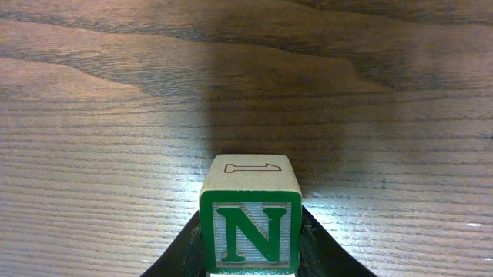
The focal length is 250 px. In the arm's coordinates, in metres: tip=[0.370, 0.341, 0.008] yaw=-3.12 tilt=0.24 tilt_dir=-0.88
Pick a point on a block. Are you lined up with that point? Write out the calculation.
Block: pixel (250, 192)
Where the gripper would land: (243, 228)
Gap right in the image: about 0.004 m
Gap up in the image: about 0.023 m
Image right, in the arm's axes = (cos(yaw), sin(yaw)) = (cos(-3.12), sin(-3.12)) = (-1.000, -0.022)
Image up, in the arm's axes = (-sin(yaw), cos(yaw)) = (0.022, -1.000)
Move = gap right * image right + gap up * image up = 0.004 * (-1.000, -0.022) + 0.023 * (0.022, -1.000) = (-0.003, -0.023) m
Target = tip + move = (0.370, 0.341) + (-0.003, -0.023) = (0.367, 0.318) m
Length of the move = sqrt((-0.003)^2 + (-0.023)^2) = 0.023 m
Lined up (within 0.02 m)? 0.023 >= 0.02, so no
